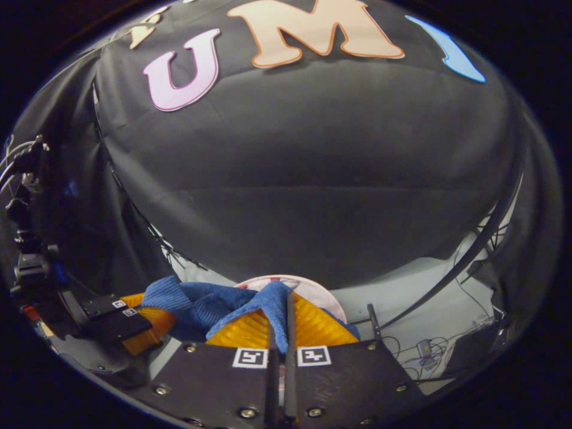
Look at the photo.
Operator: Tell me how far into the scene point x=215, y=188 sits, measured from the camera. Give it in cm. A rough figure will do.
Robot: Somewhere near 51 cm.
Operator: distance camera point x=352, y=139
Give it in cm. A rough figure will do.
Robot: Approximately 38 cm.
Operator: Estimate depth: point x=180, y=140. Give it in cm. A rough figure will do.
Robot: Its depth is about 42 cm.
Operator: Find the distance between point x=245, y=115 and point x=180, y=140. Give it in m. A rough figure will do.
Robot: It comes to 0.20 m.
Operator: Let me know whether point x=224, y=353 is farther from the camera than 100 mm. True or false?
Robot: false
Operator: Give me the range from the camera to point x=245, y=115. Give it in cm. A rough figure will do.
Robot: 37 cm from the camera.
